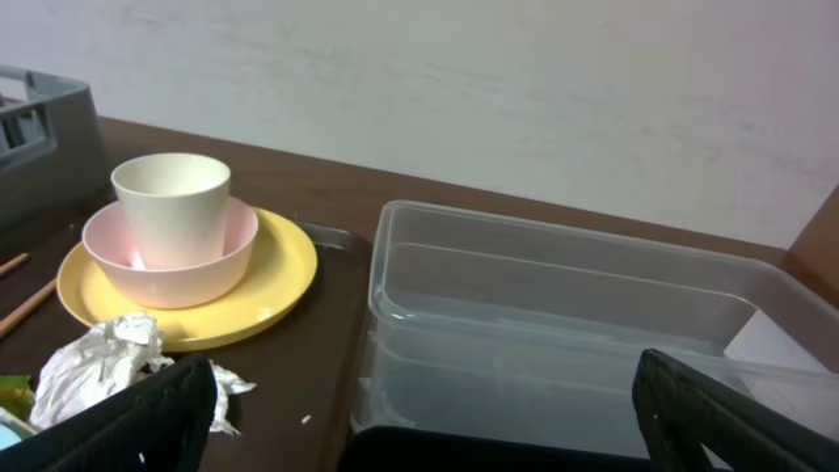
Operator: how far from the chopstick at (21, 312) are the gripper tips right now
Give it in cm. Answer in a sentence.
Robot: The chopstick at (21, 312) is located 32.7 cm from the end effector's fingertips.
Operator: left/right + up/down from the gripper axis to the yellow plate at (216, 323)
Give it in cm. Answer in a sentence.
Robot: In the end effector's frame, pointing the fingers straight at the yellow plate at (216, 323) calls for a shift of 14.6 cm to the left and 11.6 cm down.
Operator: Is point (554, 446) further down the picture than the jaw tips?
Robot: Yes.
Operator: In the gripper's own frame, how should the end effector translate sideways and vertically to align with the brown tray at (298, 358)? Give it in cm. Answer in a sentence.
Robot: To line the gripper up with the brown tray at (298, 358) in its own frame, it should move 8.3 cm to the left and 13.2 cm down.
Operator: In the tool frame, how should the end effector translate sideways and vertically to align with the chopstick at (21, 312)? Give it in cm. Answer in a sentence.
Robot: To center the chopstick at (21, 312) on the tool axis, the gripper moves 26.7 cm to the left and 9.5 cm down.
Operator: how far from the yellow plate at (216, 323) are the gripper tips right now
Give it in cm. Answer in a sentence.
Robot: The yellow plate is located 26.0 cm from the end effector's fingertips.
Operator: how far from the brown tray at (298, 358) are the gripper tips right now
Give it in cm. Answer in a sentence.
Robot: The brown tray at (298, 358) is located 22.5 cm from the end effector's fingertips.
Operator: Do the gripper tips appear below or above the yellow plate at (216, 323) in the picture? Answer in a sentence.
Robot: The gripper tips appear below the yellow plate at (216, 323) in the picture.
